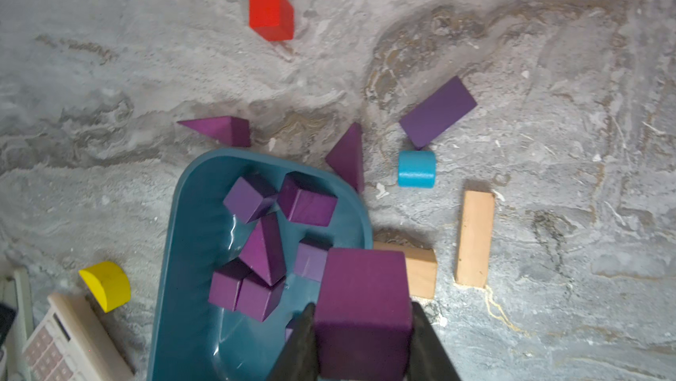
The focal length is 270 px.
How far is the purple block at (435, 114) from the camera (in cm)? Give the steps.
Real size ≈ 6.0 cm
Edge pixels: (408, 136), (467, 90)
Size in the image = √((467 − 408)² + (136 − 90)²) = 75 px
Depth = focal length × real size / size in the image = 270 × 6.0 / 75 = 21.6 cm
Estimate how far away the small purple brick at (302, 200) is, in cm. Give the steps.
Real size ≈ 5.2 cm
Edge pixels: (279, 192), (333, 211)
Size in the image = √((333 − 279)² + (211 − 192)²) = 57 px
Depth = focal length × real size / size in the image = 270 × 5.2 / 57 = 24.6 cm
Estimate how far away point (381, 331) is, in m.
0.077
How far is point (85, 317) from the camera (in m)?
0.297
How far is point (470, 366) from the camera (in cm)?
23.9
